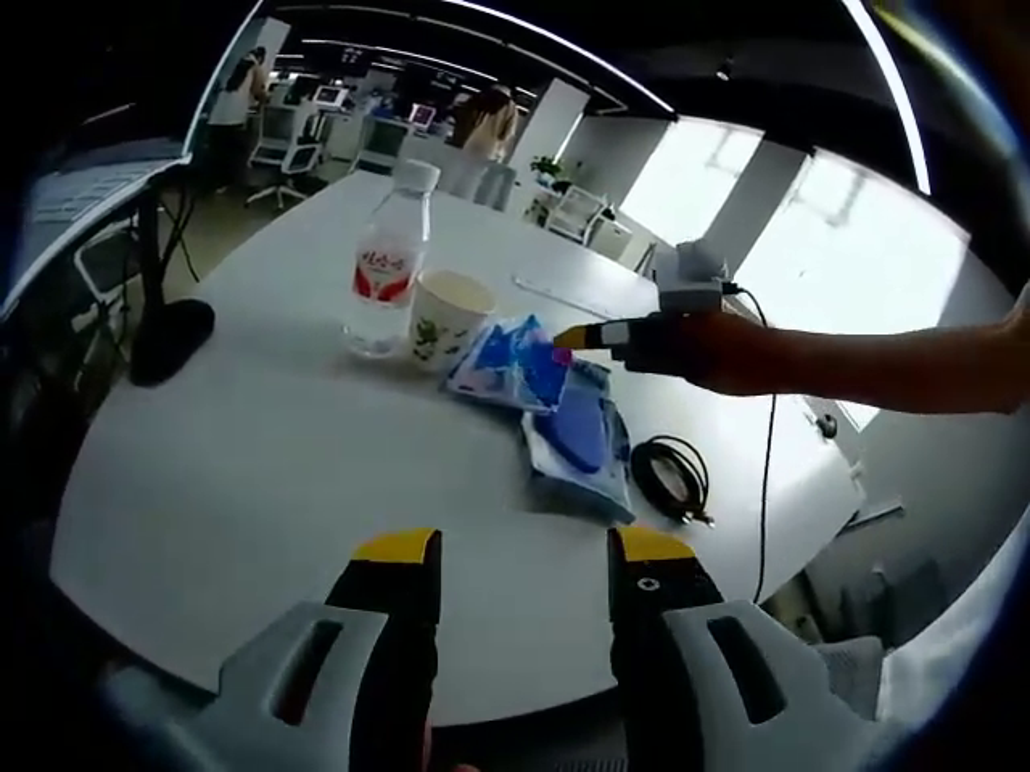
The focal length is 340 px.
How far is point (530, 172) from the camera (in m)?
3.228
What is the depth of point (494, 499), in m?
0.238
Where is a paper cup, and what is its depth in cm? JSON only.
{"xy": [438, 330], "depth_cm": 27.3}
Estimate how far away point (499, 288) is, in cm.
52.3
